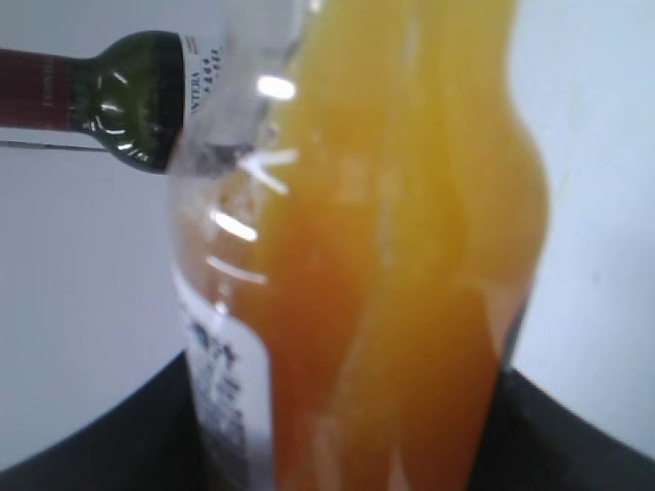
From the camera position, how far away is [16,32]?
1.082ft

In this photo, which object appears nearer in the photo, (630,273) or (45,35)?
(630,273)

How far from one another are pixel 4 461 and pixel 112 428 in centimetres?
45.2

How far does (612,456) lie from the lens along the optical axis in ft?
0.224

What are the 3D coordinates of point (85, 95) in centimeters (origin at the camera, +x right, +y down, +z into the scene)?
(-8.9, -4.9, 18.4)

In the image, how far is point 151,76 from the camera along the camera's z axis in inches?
7.43

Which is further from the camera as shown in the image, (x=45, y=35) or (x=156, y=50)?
(x=45, y=35)

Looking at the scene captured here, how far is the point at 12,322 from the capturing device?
38.1 cm

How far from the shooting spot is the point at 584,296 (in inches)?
6.46

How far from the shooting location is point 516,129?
0.190m

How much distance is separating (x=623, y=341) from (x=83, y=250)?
357 mm

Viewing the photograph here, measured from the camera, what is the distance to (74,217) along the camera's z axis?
37.0 cm

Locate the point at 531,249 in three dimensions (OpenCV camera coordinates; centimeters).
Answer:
(7.3, 0.6, 18.2)

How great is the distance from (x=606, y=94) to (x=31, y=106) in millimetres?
196

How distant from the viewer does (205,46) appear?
19.7 centimetres

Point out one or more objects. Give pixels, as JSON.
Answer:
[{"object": "bottle", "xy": [379, 266]}]

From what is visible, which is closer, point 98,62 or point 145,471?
point 145,471

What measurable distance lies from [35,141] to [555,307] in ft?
1.103
